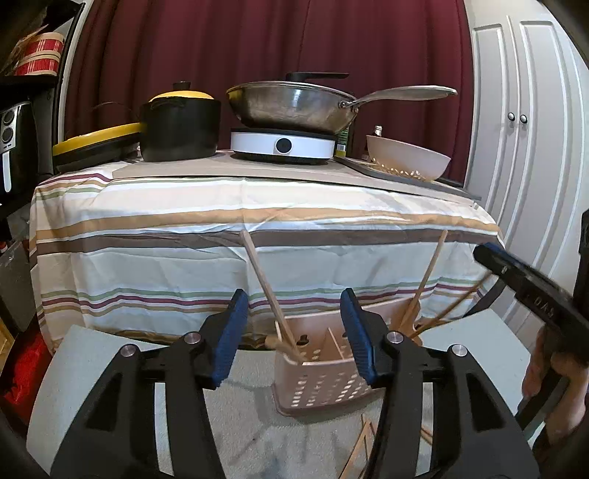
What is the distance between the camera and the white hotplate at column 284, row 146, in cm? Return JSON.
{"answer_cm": 40}
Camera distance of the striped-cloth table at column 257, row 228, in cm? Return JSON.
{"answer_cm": 34}
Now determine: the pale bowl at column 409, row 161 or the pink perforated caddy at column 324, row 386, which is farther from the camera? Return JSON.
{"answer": "pale bowl"}
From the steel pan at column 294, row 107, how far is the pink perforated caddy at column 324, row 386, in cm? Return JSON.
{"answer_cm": 44}
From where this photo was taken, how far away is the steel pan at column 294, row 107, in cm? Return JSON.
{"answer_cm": 38}
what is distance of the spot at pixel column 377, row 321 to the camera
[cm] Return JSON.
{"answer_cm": 9}
